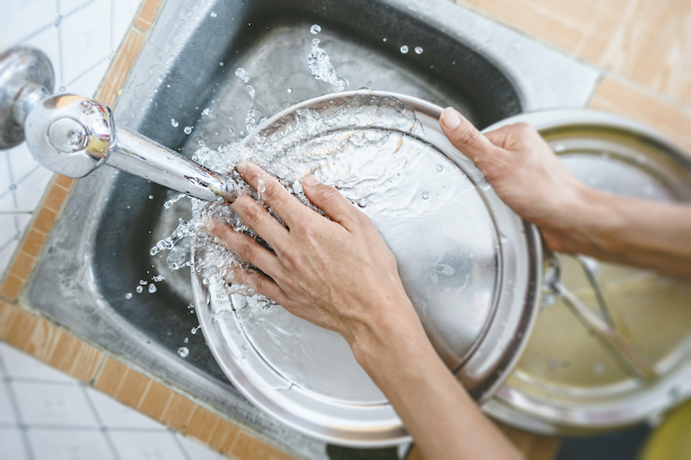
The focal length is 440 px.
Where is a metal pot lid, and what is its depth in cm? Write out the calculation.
Position in the image: (426, 246)
Edges: (307, 432), (439, 109)
Size in pixels = √((439 - 307)² + (432 - 109)²) = 349 px
Physical size ≈ 29.0 cm
Distance from the camera = focal length · physical size / size in pixels = 440 · 29.0 / 349 = 36.6 cm
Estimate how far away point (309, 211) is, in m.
0.335
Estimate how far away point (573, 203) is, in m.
0.327
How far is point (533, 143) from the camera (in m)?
0.336
